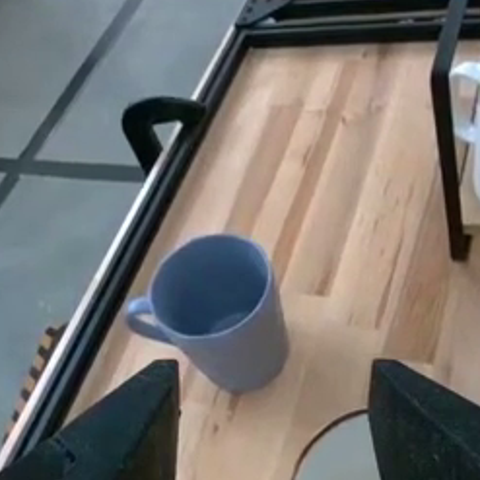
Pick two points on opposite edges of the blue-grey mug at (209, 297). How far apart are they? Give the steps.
Real size: about 11.1 cm
Opposite edges: (162, 266), (288, 348)
Size in pixels = sqrt((288 - 162)^2 + (348 - 266)^2) = 150 px
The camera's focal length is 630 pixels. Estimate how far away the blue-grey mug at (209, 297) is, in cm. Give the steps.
Depth = focal length * real size / size in pixels = 630 * 11.1 / 150 = 46.6 cm
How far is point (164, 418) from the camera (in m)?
0.086
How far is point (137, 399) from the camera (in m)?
0.088
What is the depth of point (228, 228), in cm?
59.6
